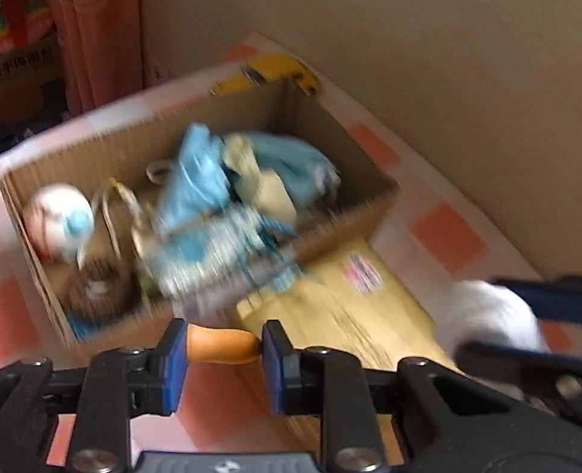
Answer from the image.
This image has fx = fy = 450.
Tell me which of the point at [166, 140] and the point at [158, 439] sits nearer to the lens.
point at [158, 439]
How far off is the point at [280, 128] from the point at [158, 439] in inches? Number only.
10.0
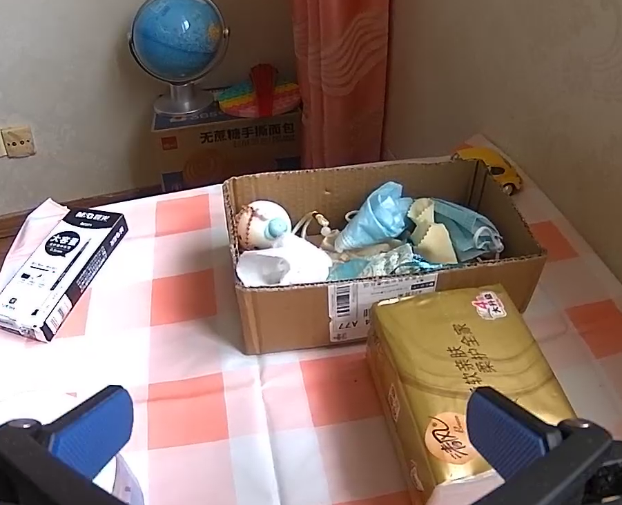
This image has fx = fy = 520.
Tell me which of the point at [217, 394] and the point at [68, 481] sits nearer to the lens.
point at [68, 481]
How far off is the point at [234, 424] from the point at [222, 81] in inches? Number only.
43.3
